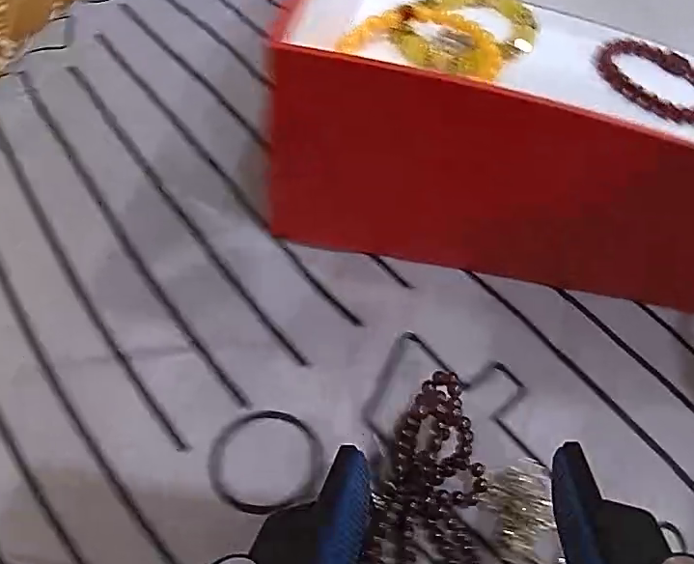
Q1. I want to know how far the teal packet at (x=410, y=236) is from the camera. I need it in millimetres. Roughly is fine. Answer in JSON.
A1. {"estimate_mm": null}

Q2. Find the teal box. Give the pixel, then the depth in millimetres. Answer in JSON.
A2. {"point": null, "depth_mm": null}

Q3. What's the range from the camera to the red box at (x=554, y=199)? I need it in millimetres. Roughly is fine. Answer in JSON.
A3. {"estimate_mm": 140}

